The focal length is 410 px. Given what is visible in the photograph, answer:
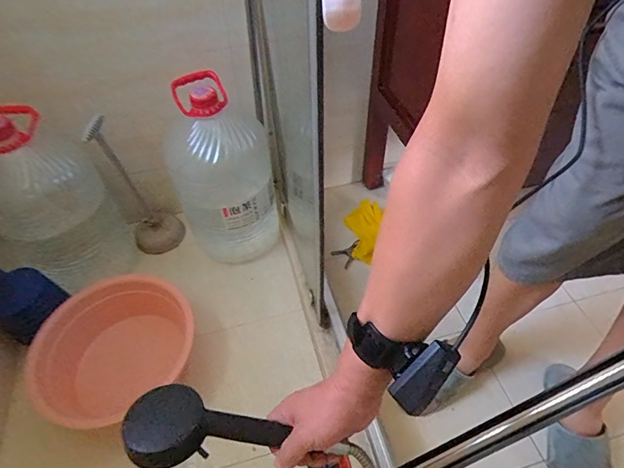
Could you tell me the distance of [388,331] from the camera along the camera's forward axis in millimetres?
378

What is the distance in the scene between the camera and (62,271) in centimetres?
100.6

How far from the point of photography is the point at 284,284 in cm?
108.8

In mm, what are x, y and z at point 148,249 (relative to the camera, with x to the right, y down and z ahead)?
(-460, 43, 1147)

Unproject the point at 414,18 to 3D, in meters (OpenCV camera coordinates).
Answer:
(0.239, -0.503, 0.952)

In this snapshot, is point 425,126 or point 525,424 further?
point 525,424

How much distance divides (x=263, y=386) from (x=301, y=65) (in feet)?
2.60

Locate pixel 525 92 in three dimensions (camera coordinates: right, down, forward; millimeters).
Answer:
(137, -91, 261)

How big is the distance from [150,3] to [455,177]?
0.81 m

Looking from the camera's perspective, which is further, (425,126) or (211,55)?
(211,55)

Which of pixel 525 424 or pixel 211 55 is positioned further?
pixel 211 55

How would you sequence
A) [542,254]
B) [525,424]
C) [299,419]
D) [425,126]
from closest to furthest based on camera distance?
[425,126], [299,419], [525,424], [542,254]

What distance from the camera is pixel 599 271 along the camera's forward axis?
63.3 centimetres

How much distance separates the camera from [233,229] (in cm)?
102.0

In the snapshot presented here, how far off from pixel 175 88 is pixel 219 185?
0.23 metres

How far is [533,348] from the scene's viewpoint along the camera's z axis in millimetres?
1015

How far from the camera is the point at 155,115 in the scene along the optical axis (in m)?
1.06

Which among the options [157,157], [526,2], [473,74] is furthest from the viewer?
[157,157]

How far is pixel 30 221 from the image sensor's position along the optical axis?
88.2cm

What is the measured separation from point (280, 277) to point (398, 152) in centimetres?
54.8

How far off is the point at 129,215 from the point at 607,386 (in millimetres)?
1152

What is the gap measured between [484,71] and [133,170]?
103.5cm

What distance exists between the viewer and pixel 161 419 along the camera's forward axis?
428 mm
